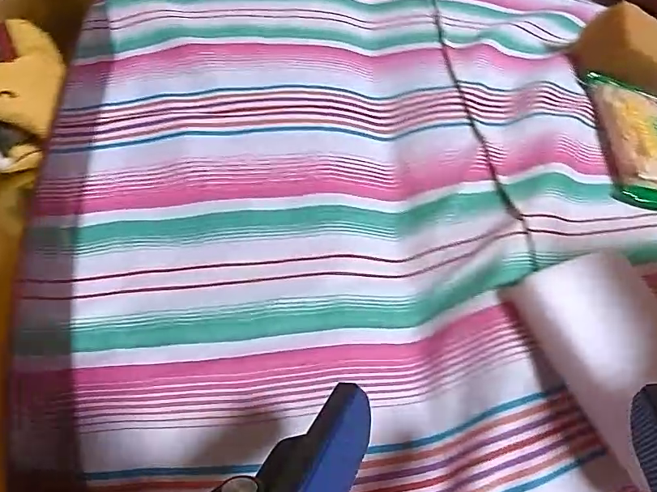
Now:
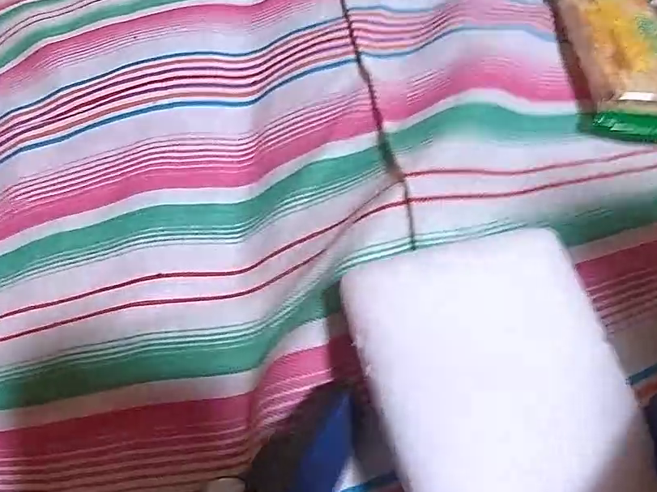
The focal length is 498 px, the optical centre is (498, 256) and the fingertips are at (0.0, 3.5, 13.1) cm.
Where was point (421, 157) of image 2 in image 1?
[529, 204]
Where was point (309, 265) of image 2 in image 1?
[458, 262]
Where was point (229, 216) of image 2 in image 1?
[388, 221]
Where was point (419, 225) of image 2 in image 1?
[536, 248]
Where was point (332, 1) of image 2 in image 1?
[441, 69]
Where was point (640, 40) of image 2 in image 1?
[654, 135]
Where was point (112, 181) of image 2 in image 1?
[293, 179]
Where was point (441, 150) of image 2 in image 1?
[539, 202]
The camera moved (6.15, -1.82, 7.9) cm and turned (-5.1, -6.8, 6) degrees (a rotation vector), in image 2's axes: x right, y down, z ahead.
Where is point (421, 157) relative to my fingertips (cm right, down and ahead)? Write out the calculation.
Same point in image 1: (529, 204)
Lens distortion: small
Without the rotation = (529, 204) rotated by (5.1, 6.8, -6) degrees = (582, 151)
Shift in x = 582 - 421 = 161 px
Pixels from centre = 582 - 498 = 84 px
Depth = (focal length · move right - pixels from centre · move ahead) / shift = (498 · 6.15 - 84 · 7.9) / 161 = (3062.7 - 663.6) / 161 = 2399.1 / 161 = 14.9 cm
Right of the camera = (x - centre x) · depth / focal length = (421 - 498) · 14.9 / 498 = -2.3 cm
Down from the camera = (y - centre y) · depth / focal length = (157 - 256) · 14.9 / 498 = -3.0 cm
From the fingertips = (right, down, depth) - fingertips = (-2.3, -3.0, 14.9) - (0.0, 3.5, 13.1) = (-2.3, -6.5, 1.8) cm
Between the fingers? no
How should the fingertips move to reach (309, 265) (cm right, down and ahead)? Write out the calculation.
Same point in image 1: (458, 262)
Lens distortion: small
Without the rotation = (458, 262) rotated by (5.1, 6.8, -6) degrees = (516, 219)
Shift in x = 516 - 309 = 207 px
Pixels from centre = 516 - 498 = 18 px
Depth = (focal length · move right - pixels from centre · move ahead) / shift = (498 · 6.15 - 18 · 7.9) / 207 = (3062.7 - 142.2) / 207 = 2920.5 / 207 = 14.1 cm
Right of the camera ≈ -5.7 cm
Down from the camera ≈ 0.3 cm
From the fingertips = (right, down, depth) - fingertips = (-5.7, 0.3, 14.1) - (0.0, 3.5, 13.1) = (-5.7, -3.2, 1.0) cm
Between the fingers? no
